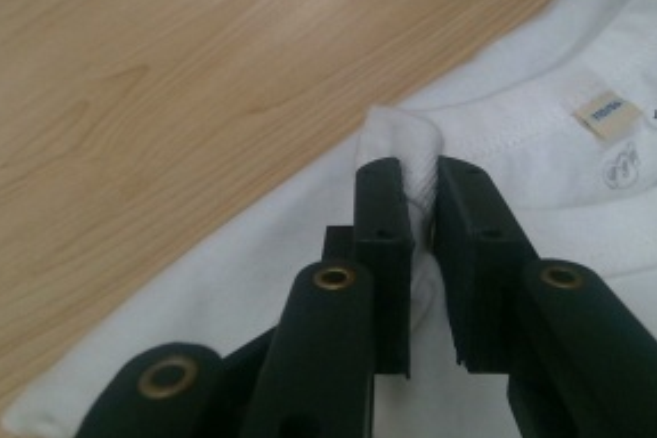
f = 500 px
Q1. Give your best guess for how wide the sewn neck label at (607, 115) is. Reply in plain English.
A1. The breadth of the sewn neck label at (607, 115) is about 1.2 cm.

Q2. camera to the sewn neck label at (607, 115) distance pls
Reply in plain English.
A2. From the viewpoint of this photo, the sewn neck label at (607, 115) is 13.2 cm away.

